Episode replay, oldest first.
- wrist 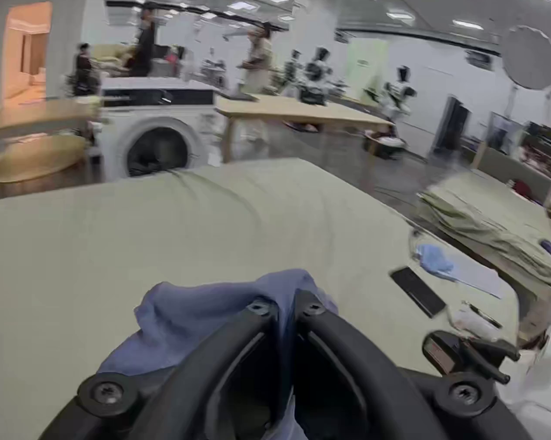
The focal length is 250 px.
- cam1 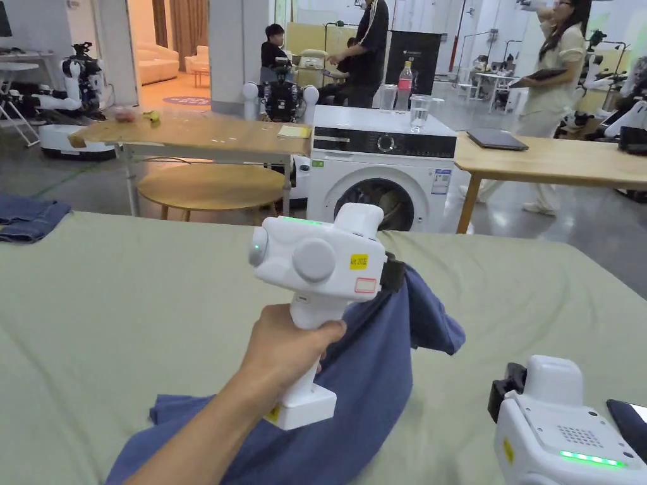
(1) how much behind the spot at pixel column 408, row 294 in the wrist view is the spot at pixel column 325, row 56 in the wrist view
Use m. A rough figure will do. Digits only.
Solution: 3.1
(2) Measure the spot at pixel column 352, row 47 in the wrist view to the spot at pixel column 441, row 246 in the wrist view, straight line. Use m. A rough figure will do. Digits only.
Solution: 5.3
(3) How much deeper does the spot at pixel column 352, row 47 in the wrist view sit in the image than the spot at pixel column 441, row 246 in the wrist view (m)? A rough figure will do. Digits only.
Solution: 3.5
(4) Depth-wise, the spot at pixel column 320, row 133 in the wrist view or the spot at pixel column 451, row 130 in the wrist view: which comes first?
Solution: spot at pixel column 320, row 133 in the wrist view
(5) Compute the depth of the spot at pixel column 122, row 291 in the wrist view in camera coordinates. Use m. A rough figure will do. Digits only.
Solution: 0.4
